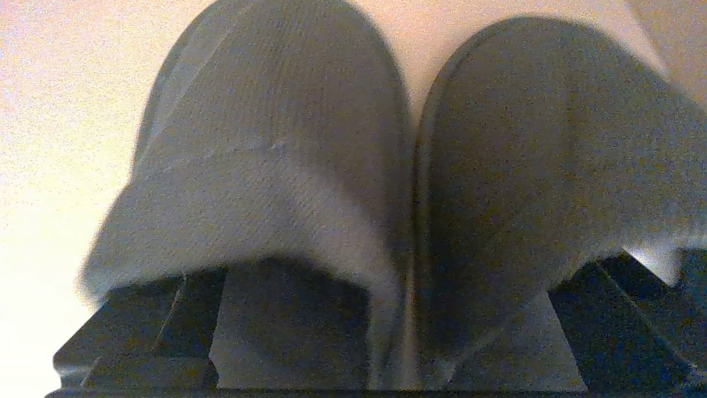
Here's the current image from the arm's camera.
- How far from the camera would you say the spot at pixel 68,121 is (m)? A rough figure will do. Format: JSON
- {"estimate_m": 0.15}
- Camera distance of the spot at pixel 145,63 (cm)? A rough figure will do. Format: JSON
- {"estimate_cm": 16}
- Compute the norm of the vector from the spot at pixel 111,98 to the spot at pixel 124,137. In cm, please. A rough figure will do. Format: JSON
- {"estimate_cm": 2}
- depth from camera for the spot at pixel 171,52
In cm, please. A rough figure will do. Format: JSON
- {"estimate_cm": 16}
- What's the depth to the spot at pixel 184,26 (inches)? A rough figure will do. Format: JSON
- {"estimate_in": 7}
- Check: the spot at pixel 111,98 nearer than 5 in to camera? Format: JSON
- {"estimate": false}
